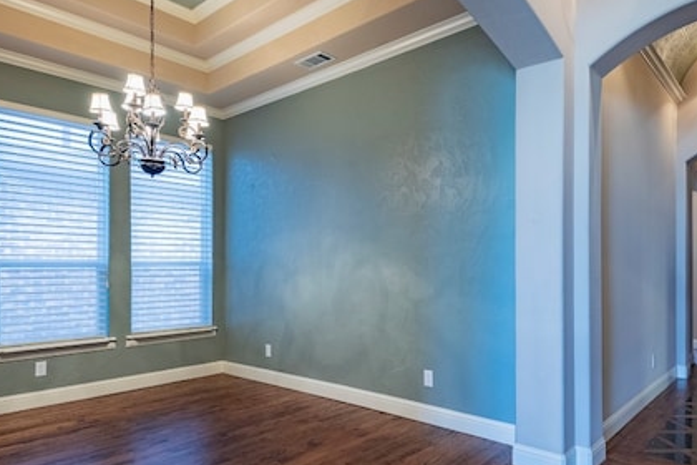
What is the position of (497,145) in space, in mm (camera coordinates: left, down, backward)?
(-1056, -609, -3452)

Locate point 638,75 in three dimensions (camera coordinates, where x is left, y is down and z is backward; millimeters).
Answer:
(-2505, -1346, -4186)

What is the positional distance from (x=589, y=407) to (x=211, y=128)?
4745 mm

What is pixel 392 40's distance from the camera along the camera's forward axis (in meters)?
4.07

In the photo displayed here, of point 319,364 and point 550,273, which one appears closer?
point 550,273

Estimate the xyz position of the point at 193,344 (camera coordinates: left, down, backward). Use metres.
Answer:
(1.69, 1.24, -5.44)

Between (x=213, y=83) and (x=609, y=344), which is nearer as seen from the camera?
(x=609, y=344)

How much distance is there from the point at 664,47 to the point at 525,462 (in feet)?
13.2

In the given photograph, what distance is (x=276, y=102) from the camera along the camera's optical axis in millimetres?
5283

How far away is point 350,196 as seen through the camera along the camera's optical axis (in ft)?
14.7

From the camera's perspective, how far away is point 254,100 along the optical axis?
17.9 ft

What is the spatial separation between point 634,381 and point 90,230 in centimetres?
507

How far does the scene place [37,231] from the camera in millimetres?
4489

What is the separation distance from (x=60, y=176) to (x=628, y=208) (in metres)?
4.95

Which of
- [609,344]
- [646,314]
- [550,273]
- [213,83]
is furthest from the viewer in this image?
[213,83]

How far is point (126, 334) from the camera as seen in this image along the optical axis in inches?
195

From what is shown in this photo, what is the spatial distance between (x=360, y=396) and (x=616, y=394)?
2055 mm

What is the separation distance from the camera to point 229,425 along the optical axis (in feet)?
12.4

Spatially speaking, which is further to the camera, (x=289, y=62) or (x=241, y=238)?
(x=241, y=238)

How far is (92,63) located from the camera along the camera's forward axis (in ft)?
15.2

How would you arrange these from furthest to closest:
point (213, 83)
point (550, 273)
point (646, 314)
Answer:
point (213, 83) > point (646, 314) > point (550, 273)

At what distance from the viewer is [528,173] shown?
2.98m

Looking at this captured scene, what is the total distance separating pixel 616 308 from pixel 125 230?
451cm
